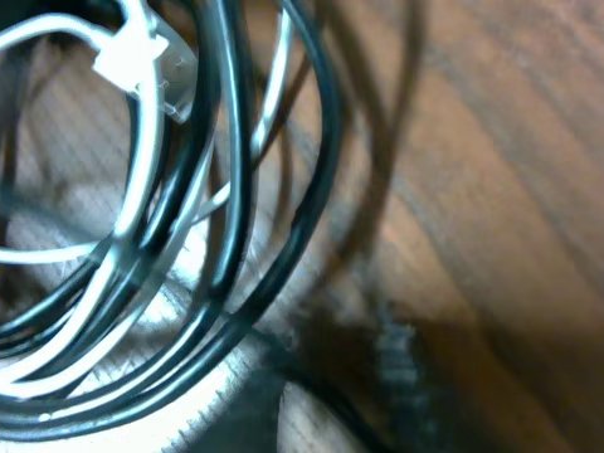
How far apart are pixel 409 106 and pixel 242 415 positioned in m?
0.075

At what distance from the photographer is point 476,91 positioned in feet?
0.302

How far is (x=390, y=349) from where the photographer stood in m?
0.096

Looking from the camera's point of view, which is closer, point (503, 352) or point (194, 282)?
point (503, 352)

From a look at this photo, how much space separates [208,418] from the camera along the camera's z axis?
10.8cm

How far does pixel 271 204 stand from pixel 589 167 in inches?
2.92

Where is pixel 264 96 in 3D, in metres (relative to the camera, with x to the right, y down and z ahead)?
(-0.009, -0.033, 0.105)

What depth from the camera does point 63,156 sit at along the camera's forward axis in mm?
122

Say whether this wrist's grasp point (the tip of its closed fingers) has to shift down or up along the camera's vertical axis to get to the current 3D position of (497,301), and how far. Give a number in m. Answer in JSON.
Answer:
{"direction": "up", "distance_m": 0.017}

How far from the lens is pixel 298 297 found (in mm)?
103

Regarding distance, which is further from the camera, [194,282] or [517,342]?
[194,282]

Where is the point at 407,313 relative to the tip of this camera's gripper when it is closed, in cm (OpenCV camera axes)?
(1.9, -1.4, 0.1)

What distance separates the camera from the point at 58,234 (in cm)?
12.2

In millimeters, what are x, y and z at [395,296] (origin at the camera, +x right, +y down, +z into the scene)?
(23, 17, 96)

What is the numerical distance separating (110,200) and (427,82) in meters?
0.091

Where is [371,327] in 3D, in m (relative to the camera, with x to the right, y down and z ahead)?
(0.017, 0.024, 0.098)

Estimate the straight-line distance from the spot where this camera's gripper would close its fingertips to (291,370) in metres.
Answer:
0.012

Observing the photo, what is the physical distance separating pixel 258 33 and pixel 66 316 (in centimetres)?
8.5

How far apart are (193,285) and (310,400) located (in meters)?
0.042

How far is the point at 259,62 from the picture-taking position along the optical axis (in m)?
0.106

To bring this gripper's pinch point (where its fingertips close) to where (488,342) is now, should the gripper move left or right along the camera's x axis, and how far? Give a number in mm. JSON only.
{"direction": "right", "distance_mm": 37}

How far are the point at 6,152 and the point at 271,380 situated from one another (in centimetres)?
10.9

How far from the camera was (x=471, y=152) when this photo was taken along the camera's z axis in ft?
0.303

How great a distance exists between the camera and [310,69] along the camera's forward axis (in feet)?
0.337

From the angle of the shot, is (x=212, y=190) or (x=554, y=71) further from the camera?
(x=212, y=190)
